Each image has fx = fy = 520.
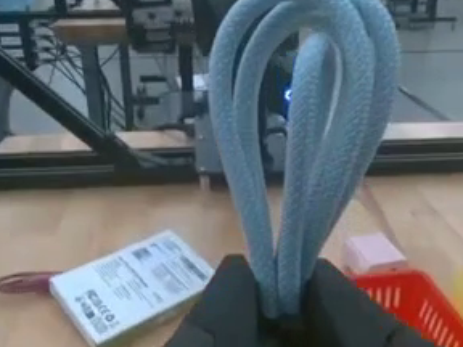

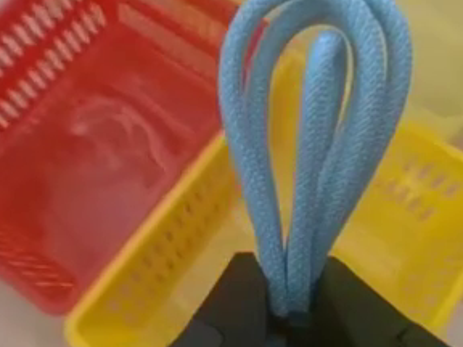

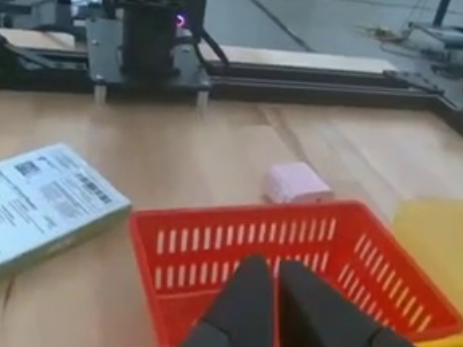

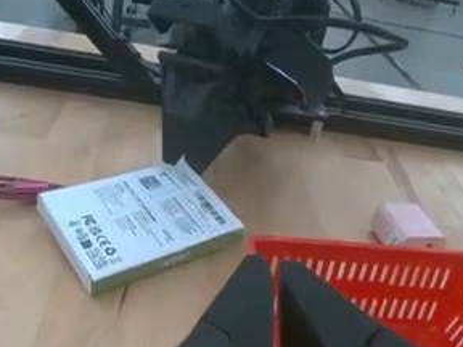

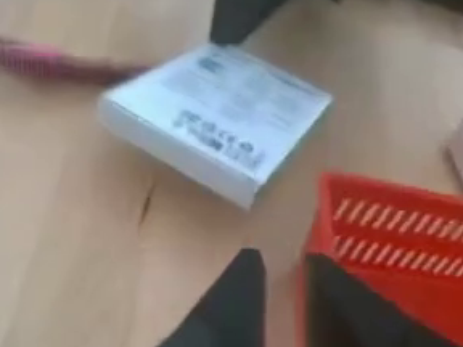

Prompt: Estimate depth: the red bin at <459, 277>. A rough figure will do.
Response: 27 centimetres

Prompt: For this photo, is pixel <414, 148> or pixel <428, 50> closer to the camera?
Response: pixel <414, 148>

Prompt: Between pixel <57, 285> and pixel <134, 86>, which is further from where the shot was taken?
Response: pixel <134, 86>

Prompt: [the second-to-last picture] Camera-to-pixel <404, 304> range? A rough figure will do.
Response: 33 centimetres

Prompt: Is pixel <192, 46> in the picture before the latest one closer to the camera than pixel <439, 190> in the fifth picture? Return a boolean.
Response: false

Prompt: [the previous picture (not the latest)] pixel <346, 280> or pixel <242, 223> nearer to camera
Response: pixel <346, 280>

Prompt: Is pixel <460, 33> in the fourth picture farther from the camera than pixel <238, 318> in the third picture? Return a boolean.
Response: true

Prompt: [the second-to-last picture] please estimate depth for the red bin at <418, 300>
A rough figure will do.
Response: 33 centimetres

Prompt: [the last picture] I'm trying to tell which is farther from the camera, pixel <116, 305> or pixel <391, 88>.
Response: pixel <391, 88>

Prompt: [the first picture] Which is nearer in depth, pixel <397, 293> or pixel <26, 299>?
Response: pixel <397, 293>

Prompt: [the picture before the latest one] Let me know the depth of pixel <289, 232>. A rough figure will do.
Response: 41 centimetres

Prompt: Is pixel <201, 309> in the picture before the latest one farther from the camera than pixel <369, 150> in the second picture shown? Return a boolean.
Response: true

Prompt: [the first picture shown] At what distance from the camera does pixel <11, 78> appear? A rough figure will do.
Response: 59 centimetres

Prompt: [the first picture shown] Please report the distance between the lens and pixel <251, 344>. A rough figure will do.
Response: 7 centimetres

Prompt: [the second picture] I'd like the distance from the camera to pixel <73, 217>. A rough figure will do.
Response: 26 centimetres

